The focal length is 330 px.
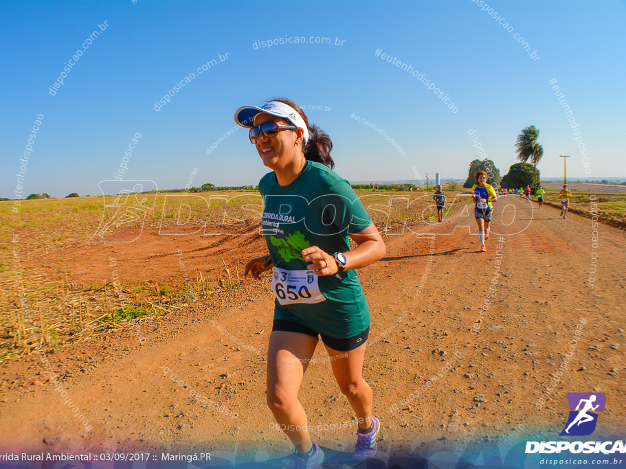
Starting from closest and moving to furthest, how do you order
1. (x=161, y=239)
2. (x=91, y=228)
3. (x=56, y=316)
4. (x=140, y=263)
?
1. (x=56, y=316)
2. (x=140, y=263)
3. (x=161, y=239)
4. (x=91, y=228)

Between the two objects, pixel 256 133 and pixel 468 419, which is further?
pixel 468 419

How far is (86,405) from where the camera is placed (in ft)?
9.64

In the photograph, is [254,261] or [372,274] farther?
[372,274]

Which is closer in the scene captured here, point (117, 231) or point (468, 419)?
point (468, 419)

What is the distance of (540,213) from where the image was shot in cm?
1847

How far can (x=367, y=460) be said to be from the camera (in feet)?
7.33

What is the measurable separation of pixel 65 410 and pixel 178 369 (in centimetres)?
99

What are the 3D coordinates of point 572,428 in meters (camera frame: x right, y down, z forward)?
(1.87, 1.40, 2.39)

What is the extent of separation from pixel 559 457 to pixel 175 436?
9.09 ft

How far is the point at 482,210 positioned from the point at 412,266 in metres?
2.84

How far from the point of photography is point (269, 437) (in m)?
2.53

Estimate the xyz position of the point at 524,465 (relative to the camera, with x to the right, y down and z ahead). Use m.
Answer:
(1.39, 1.52, 2.17)

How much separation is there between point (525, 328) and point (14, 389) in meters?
5.60

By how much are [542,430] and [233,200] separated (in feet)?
88.0

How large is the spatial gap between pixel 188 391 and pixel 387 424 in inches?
74.2

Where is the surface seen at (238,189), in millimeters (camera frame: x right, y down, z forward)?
(-8629, -5268, 37532)

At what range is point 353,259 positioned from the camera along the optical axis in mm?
1802

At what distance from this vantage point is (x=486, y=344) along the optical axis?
145 inches

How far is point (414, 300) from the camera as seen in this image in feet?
17.2

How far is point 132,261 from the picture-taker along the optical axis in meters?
9.78

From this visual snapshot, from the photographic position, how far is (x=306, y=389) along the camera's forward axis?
3.09m

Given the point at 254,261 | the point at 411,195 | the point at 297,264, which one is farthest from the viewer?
the point at 411,195
